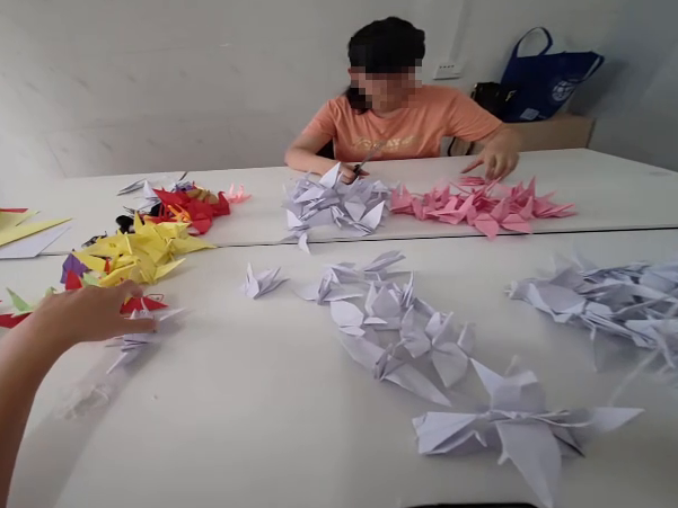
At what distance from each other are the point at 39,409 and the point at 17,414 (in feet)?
0.47

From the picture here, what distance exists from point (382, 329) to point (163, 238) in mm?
421

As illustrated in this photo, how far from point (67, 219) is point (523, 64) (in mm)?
2132

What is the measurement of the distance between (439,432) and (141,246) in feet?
1.75

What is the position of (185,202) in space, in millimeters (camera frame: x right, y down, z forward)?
(-320, -145, 697)

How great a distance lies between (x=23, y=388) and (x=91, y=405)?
0.14 m

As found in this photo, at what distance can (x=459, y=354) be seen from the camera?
41.6 cm

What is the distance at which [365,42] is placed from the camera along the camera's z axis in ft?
3.25

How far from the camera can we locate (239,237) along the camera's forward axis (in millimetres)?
670

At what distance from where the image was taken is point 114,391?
1.108 feet

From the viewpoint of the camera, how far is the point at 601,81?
186.2cm

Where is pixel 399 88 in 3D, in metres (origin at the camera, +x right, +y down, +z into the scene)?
(0.153, -0.602, 1.038)

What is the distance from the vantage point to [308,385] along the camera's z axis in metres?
0.37

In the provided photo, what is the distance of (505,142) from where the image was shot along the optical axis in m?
0.99

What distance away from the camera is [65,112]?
1683 mm

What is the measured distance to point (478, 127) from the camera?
1.18 meters

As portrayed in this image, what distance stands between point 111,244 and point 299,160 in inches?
28.87

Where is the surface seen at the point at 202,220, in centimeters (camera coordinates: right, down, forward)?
(-28.3, -9.5, 70.2)
